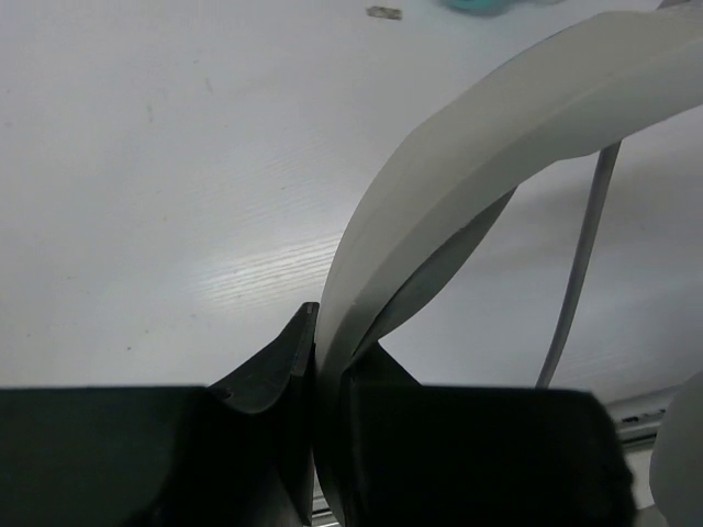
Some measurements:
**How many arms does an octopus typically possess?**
An octopus typically possesses eight arms.

**Which is nearer to the camera, would you say: the surface at <442, 301> or the surface at <333, 363>?**
The surface at <333, 363>.

**Depth to the surface at <129, 121>, please. Give it in meters.**
0.414 m.

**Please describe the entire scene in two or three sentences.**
Two black gripper fingers extend from the bottom of the view and meet at a pale, curved band that arcs toward the upper right. A thin grey cord is visible beside the band, and a white surface with faint marks lies behind them. Part of a teal object appears at the top edge, and part of a pale, rounded object appears at the lower right.

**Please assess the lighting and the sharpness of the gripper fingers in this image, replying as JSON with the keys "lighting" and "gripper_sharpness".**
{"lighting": "dim and greyish, with a soft reflection on the white surface", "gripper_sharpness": "somewhat blurred"}

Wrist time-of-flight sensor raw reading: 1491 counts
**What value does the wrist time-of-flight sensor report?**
The wrist time-of-flight sensor reports a raw reading of 1491 counts.

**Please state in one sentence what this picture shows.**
The picture shows a dark gripper at a smooth, curved, pale grey band above a white surface, with a thin grey cord nearby.

**What is the distance between the camera and the point @ <494, 144> in meters?**
0.069 m.

